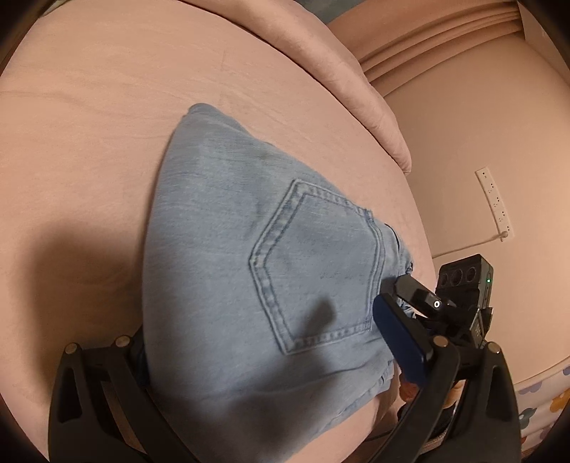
### Depth-wise, the pillow at (321, 71) or the spot at (466, 196): which comes first?
the pillow at (321, 71)

### I'd like the distance from the camera to the spot at (442, 163). Roughly is fine.
40 inches

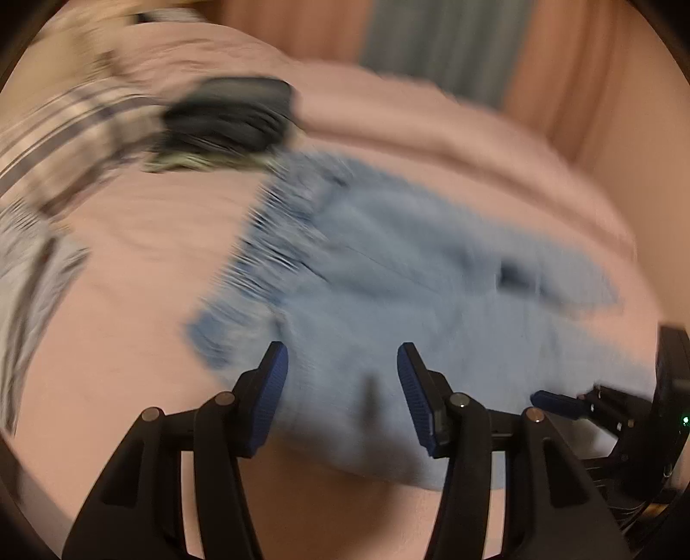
### Depth-wise, the pink bedsheet at (130, 302) or the dark folded garment at (229, 112): which comes first?
the pink bedsheet

### I'd like the distance from the camera to the spot at (176, 113). Roughly is fine.
10 inches

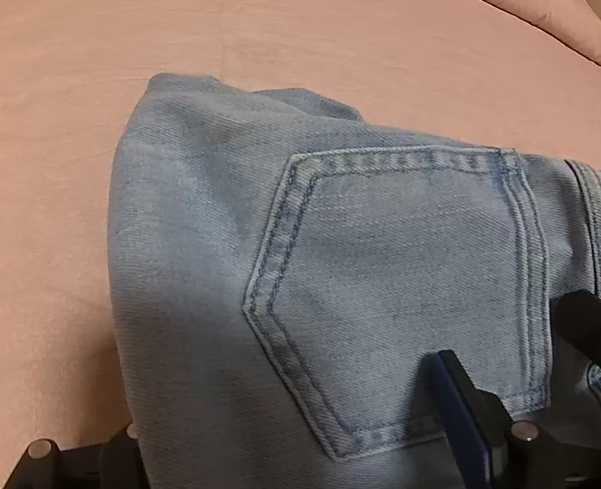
### Depth-wise, the spot at (165, 24) or the back pocket at (398, 284): which comes first?
the back pocket at (398, 284)

### I'd like the distance from the camera to the spot at (122, 106). Roughly is fine.
6 inches

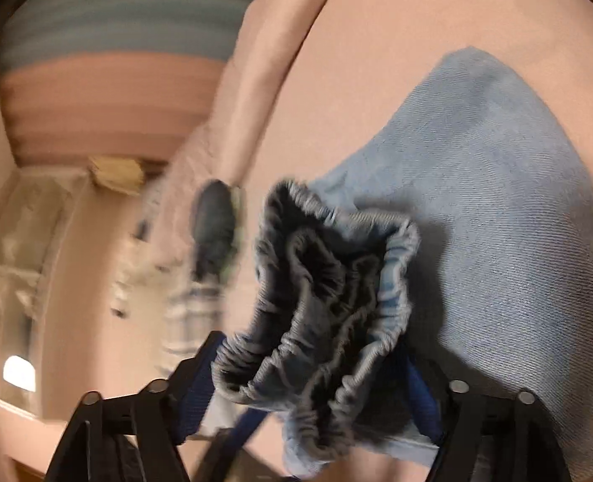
### Depth-wise, the spot at (291, 107) or the spot at (200, 321): which comes first?
the spot at (291, 107)

### I'd like the distance from the camera to the spot at (249, 90). Roughly is fine.
19 inches

